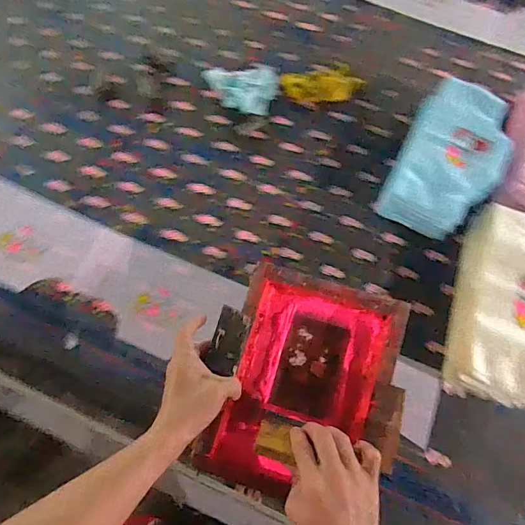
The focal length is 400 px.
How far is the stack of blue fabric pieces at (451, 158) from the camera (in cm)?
67.1
